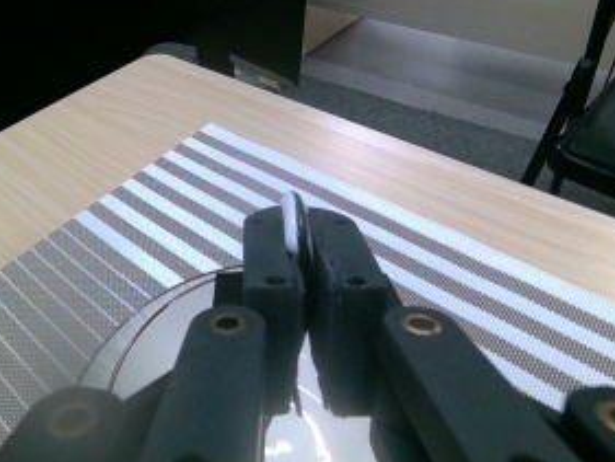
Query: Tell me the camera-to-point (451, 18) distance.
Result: around 1421 millimeters
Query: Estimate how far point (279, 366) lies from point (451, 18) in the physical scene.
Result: around 1546 millimeters
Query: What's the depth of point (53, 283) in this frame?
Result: around 298 millimeters
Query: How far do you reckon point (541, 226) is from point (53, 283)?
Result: around 326 millimeters
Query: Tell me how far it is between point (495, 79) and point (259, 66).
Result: around 844 millimeters
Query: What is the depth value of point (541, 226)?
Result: around 335 millimeters
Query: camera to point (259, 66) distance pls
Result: around 1484 millimeters
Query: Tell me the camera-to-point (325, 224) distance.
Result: around 103 millimeters
